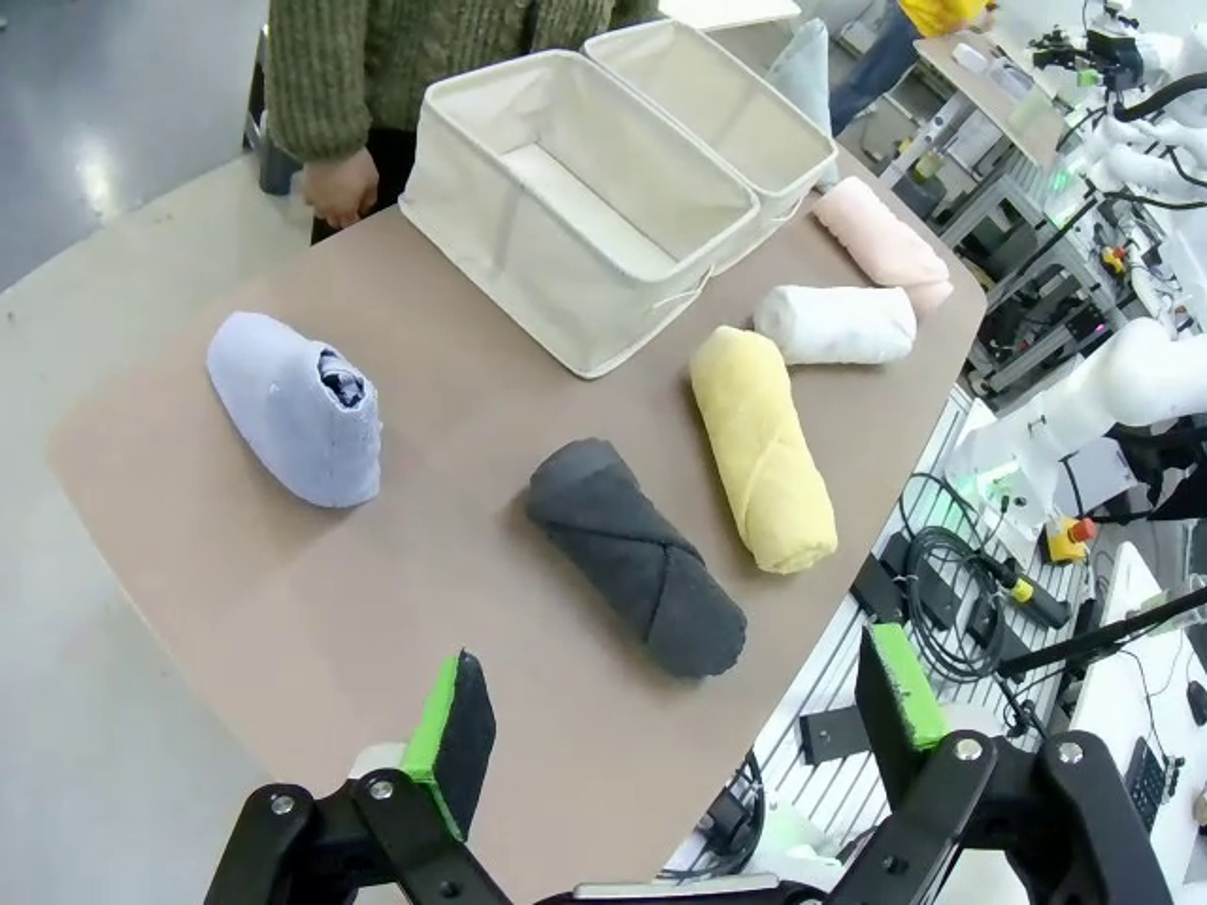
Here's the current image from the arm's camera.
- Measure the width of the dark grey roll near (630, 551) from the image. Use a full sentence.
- For the dark grey roll near (630, 551), the width is 0.074 meters.
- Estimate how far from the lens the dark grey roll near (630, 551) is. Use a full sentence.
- In camera coordinates, the dark grey roll near (630, 551) has a depth of 0.493 meters.
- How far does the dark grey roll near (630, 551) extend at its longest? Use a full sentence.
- The physical length of the dark grey roll near (630, 551) comes to roughly 0.208 meters.
